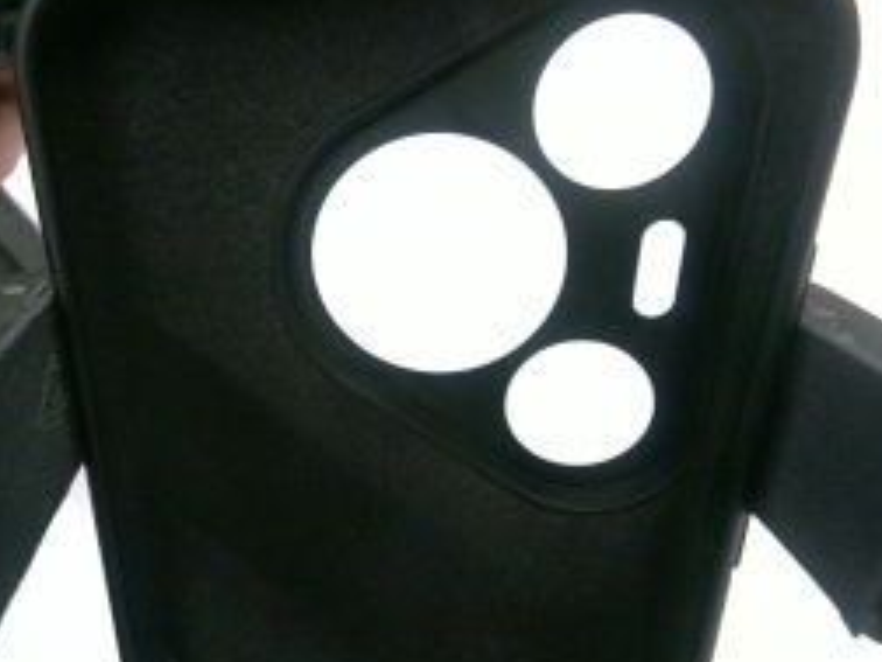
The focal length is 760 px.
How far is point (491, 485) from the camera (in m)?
0.091
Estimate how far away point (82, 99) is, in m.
0.079
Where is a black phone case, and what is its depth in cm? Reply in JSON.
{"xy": [390, 583], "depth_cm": 9.6}
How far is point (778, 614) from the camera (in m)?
0.202
